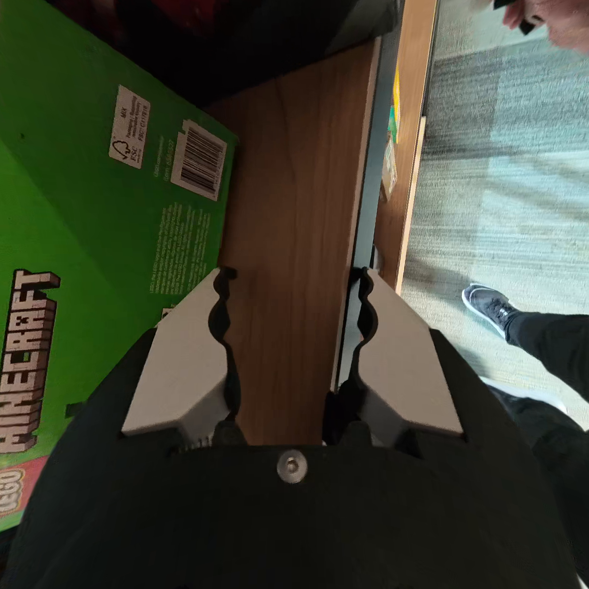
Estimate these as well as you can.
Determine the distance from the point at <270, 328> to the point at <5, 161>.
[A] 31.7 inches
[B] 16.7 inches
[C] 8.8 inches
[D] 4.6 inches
[D] 4.6 inches

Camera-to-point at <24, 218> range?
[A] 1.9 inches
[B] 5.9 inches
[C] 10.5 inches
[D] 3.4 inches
[D] 3.4 inches

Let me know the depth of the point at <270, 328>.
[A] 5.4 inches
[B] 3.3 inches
[A] 5.4 inches

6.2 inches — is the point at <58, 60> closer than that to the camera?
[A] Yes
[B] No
[A] Yes

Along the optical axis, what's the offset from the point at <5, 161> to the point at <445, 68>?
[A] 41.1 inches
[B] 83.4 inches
[A] 41.1 inches

